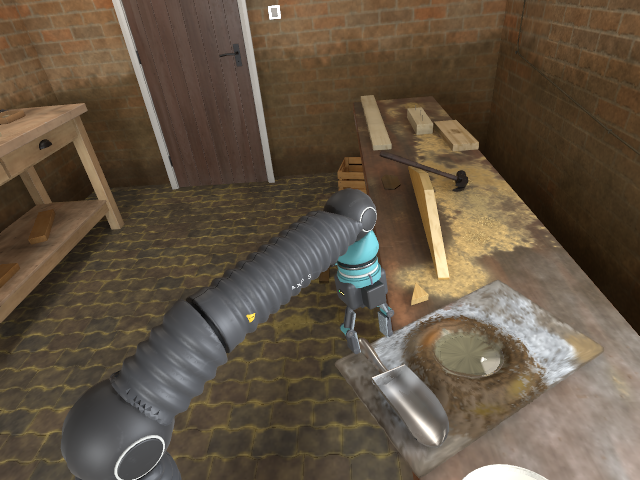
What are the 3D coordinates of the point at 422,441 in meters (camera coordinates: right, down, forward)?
(0.153, 0.301, 0.590)

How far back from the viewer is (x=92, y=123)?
325.2 centimetres

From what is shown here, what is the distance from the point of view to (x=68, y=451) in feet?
1.216

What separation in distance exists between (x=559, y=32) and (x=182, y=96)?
8.180 ft

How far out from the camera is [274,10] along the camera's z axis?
276.0cm

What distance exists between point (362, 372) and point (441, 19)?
2843 mm

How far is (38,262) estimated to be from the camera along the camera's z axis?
7.108 ft

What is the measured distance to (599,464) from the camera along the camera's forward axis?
55.7 cm

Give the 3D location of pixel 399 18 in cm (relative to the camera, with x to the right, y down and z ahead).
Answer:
(56.0, -156.0, 278.4)

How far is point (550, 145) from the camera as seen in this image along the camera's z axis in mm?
2251

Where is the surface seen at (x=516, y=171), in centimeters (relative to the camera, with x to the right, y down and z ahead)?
(134.8, -47.0, 271.1)

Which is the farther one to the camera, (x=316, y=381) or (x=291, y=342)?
(x=291, y=342)

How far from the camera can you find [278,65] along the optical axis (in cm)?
297.3

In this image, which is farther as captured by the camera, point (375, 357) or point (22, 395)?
point (22, 395)

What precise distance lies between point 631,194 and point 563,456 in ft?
4.953

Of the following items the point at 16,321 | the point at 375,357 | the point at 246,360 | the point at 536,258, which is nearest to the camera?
the point at 375,357

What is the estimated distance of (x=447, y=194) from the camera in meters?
1.258

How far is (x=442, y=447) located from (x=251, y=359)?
51.80 inches

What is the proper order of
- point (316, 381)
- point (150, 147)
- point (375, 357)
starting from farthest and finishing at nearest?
point (150, 147), point (316, 381), point (375, 357)

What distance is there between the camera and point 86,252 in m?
2.686

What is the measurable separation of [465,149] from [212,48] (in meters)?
2.112

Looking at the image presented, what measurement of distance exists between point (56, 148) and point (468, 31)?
2818 millimetres
